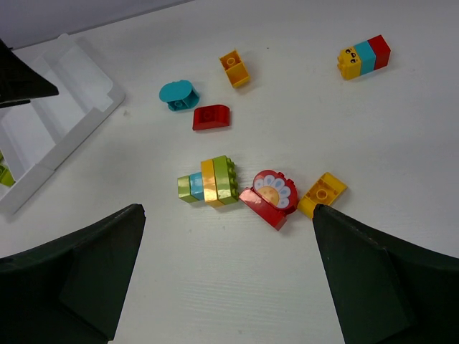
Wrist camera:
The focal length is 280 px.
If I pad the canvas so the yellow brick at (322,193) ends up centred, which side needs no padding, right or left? left
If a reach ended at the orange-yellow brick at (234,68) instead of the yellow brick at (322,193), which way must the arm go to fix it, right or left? right
